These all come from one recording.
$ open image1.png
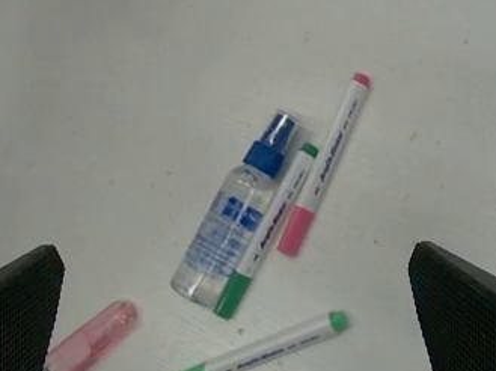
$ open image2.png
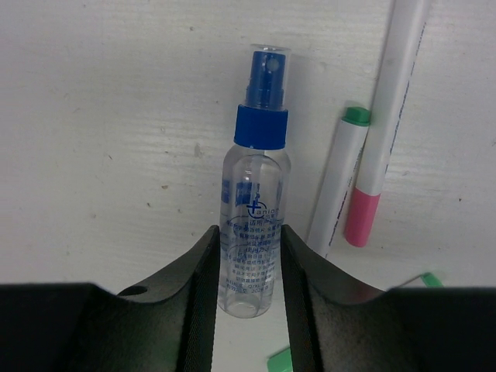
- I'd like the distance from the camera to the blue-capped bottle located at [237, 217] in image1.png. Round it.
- 0.37 m
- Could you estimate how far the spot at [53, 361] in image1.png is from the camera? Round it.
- 0.41 m
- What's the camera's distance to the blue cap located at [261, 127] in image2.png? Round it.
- 0.13 m
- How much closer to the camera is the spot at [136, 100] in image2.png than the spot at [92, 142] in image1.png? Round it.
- 0.31 m
